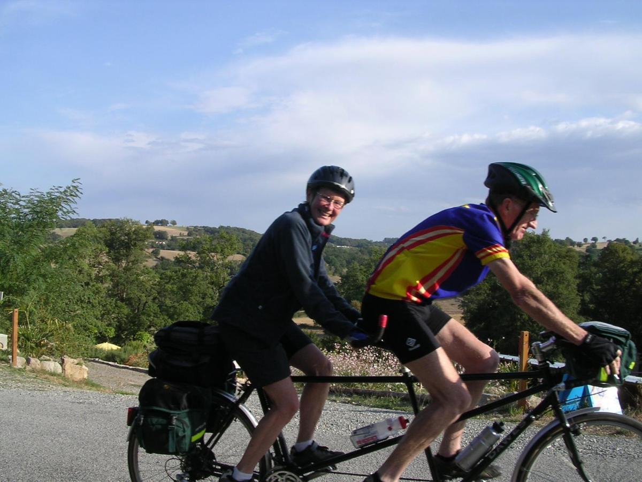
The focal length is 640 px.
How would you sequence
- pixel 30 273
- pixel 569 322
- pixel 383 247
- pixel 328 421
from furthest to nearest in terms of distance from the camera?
pixel 383 247
pixel 30 273
pixel 328 421
pixel 569 322

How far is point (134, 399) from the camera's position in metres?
8.15

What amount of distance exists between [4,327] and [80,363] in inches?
77.5

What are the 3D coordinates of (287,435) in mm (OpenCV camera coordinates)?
(-293, 1707, 5656)

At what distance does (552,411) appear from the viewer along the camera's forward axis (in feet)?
11.1

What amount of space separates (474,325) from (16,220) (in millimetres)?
35140

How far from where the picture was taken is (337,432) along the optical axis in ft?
20.0

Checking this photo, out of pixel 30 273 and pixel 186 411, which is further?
pixel 30 273

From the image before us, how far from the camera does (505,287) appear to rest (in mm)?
3121

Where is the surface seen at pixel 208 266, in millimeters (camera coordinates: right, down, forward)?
(-10452, 2358, 59812)

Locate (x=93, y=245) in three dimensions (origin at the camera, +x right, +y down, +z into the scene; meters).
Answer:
(-7.22, 0.13, 20.50)

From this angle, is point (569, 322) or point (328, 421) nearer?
point (569, 322)

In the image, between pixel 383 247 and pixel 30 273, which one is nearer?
pixel 30 273

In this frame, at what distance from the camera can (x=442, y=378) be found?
326cm

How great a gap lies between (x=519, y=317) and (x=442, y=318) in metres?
41.9

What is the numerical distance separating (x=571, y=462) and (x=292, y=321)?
166 centimetres

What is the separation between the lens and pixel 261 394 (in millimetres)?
3766

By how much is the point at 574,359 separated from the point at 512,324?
42.5 m

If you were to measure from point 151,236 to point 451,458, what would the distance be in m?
65.9

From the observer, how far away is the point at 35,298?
15859 millimetres

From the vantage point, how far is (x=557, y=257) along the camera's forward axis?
49.1 m

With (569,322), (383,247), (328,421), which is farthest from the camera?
(383,247)

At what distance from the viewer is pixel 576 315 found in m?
45.4
